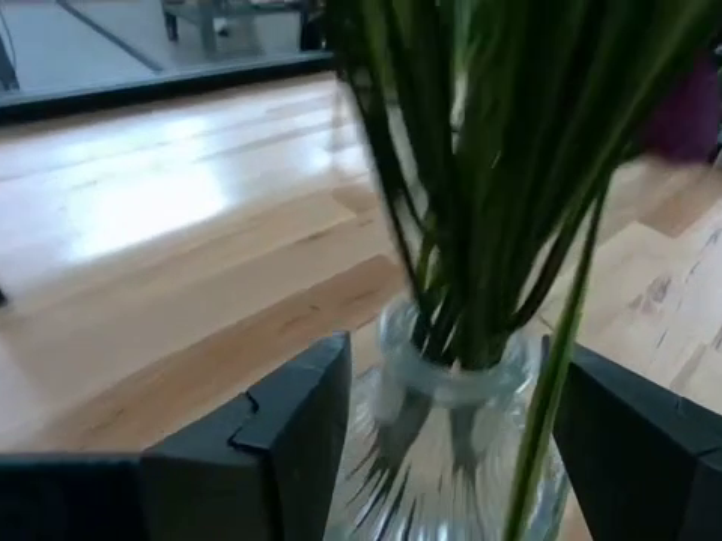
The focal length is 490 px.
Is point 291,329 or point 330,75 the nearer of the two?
point 291,329

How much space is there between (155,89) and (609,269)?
456 millimetres

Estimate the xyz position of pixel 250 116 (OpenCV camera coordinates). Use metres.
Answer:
(-0.106, -0.149, 0.484)

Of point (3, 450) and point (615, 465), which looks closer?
point (615, 465)

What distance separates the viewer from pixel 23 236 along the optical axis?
0.31 metres

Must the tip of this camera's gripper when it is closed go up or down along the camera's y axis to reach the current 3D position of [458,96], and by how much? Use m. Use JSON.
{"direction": "up", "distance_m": 0.040}

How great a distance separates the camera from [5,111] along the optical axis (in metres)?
0.44

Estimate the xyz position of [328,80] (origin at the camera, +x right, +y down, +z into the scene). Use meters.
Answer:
(-0.037, -0.227, 0.587)

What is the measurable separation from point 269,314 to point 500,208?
0.717ft

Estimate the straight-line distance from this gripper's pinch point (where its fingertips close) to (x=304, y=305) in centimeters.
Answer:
17.5

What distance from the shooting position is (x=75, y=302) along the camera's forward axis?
0.27 metres

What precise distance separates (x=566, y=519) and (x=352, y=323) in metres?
0.14

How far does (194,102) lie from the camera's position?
505 mm

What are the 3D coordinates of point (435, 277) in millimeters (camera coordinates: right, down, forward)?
(11, 1, 73)

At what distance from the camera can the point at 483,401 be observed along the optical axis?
81 mm

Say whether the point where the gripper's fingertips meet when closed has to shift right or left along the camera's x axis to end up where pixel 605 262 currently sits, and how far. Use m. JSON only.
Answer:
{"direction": "right", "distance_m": 0.148}

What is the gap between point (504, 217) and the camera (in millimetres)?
63

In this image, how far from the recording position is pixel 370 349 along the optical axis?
252 millimetres

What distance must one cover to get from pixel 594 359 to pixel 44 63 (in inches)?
140.48

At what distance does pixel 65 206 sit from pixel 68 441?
0.636 feet

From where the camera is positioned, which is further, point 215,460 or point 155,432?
point 155,432

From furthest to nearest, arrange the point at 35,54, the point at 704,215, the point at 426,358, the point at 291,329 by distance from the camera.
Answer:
the point at 35,54 → the point at 704,215 → the point at 291,329 → the point at 426,358

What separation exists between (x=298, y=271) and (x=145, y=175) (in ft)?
0.55

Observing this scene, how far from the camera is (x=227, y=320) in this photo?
0.26 metres

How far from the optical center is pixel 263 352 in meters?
0.25

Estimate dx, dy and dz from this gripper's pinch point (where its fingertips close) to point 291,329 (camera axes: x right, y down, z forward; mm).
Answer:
(-57, 11, 153)

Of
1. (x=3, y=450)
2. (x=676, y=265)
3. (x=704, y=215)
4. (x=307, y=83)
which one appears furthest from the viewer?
(x=307, y=83)
